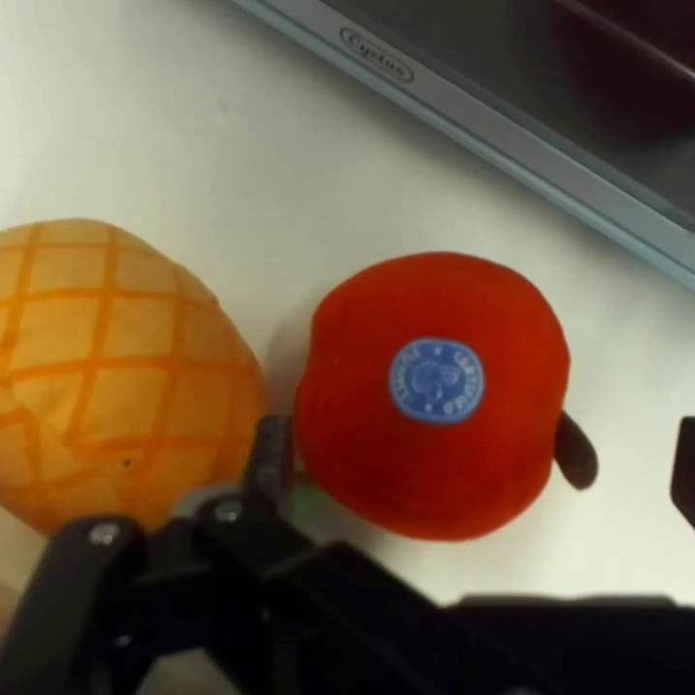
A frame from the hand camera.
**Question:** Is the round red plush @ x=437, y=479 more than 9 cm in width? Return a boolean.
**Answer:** False

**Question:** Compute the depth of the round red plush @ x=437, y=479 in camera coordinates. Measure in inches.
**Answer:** Approx. 6.8 in.

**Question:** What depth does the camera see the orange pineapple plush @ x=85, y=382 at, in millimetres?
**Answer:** Approx. 165 mm.

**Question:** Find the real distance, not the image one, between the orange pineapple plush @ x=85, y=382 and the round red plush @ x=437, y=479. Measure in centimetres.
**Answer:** Approx. 8.7 cm.

